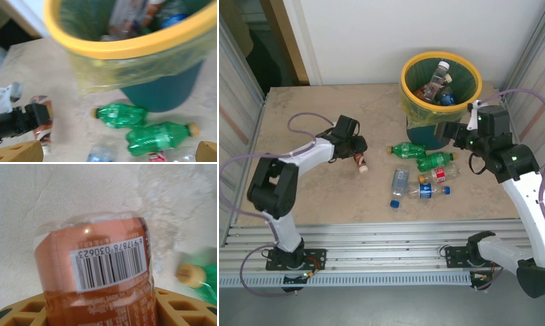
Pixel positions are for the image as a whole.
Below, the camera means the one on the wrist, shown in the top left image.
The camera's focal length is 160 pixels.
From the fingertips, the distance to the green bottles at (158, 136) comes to 0.257 m.
